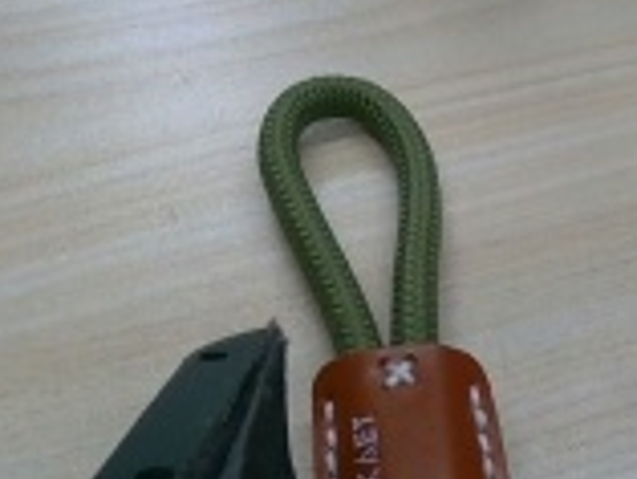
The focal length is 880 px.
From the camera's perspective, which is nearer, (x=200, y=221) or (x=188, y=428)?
(x=188, y=428)

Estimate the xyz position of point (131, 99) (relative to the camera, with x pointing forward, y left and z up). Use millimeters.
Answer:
(180, 35, 26)

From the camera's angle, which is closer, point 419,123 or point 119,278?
point 119,278

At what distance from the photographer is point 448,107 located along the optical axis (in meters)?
0.173

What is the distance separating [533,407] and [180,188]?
0.074 m

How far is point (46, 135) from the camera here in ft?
0.572

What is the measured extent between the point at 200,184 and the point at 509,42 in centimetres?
7.2

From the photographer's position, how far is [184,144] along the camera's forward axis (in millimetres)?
171

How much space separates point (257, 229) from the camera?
0.507 feet

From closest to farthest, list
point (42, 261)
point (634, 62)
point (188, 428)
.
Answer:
point (188, 428) < point (42, 261) < point (634, 62)

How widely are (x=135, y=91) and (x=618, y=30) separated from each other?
3.96 inches

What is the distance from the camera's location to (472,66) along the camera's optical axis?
0.595 ft

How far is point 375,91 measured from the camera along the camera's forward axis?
0.167 metres

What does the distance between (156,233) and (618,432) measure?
0.083 metres

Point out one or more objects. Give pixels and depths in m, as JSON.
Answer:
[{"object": "key strap", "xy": [399, 432], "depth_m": 0.112}]

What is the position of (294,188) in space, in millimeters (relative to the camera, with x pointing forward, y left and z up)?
(151, 3, 8)

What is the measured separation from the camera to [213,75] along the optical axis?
0.184m

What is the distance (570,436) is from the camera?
122mm
